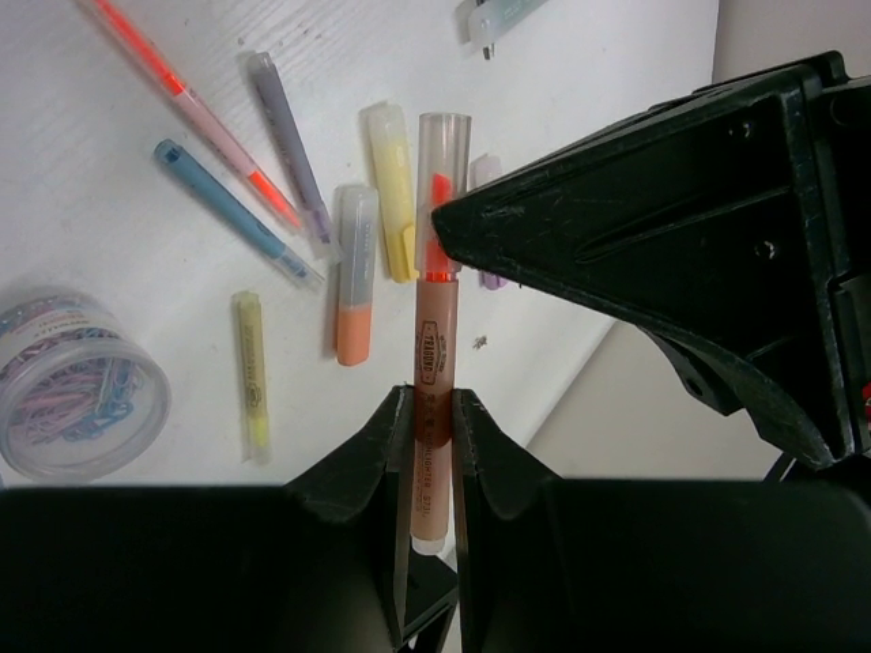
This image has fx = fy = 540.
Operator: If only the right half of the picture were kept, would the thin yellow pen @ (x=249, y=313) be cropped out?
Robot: yes
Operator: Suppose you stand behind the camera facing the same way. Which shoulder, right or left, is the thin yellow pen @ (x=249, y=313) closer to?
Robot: left
